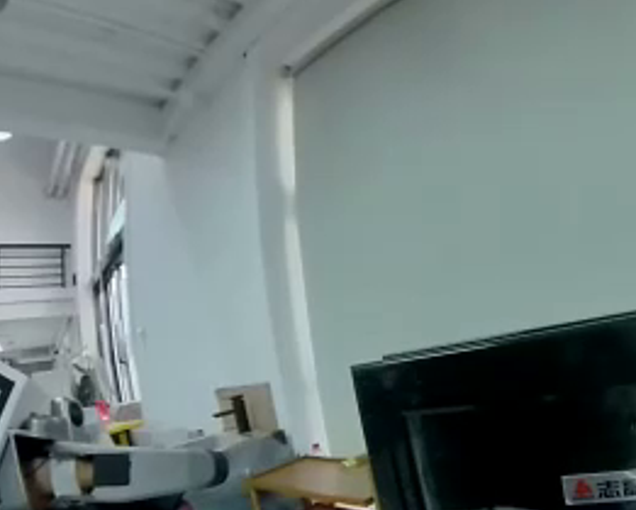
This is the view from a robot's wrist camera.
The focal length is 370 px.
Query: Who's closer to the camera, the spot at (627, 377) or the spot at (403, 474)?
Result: the spot at (627, 377)
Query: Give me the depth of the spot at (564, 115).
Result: 36 in
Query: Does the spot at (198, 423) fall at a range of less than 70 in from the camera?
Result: no
